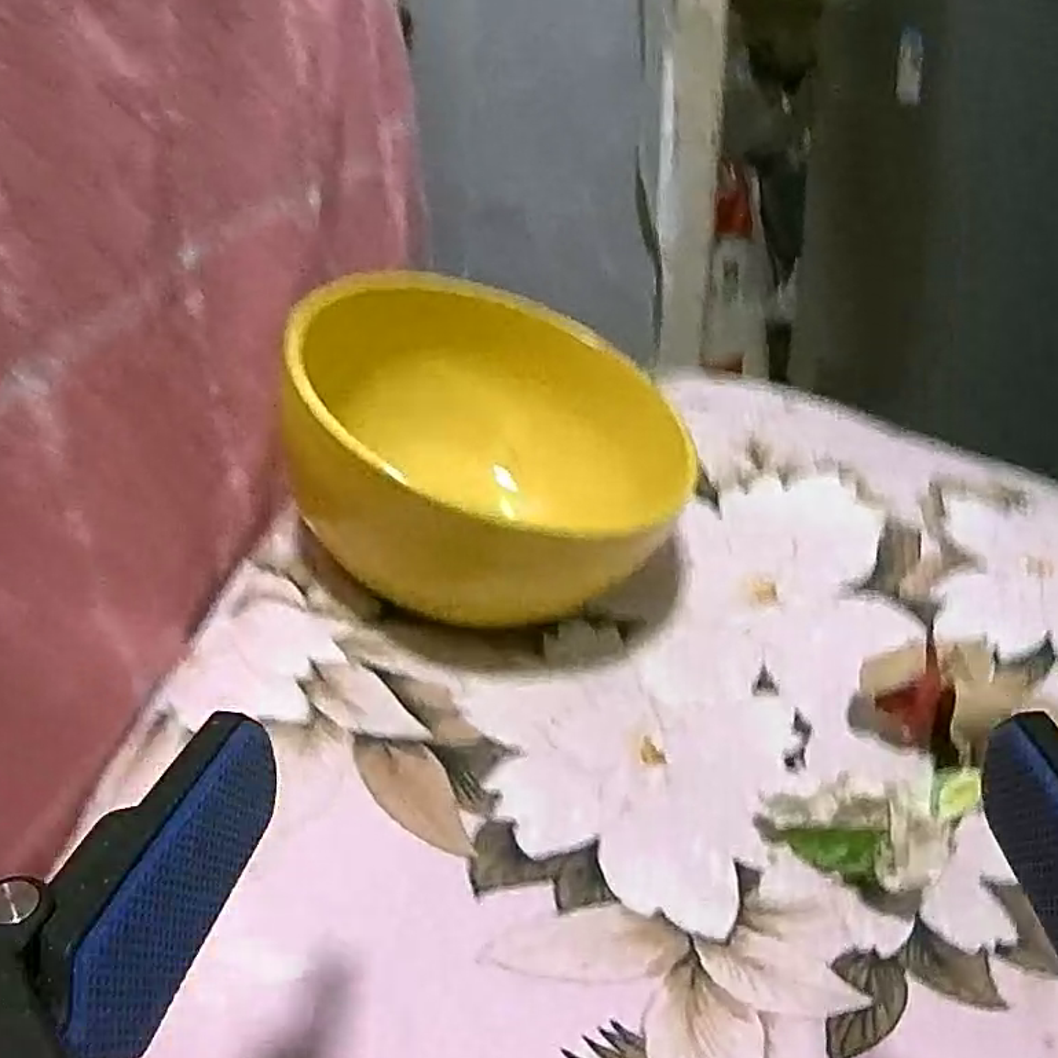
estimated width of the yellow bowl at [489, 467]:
0.116 m
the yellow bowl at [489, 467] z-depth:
0.327 m
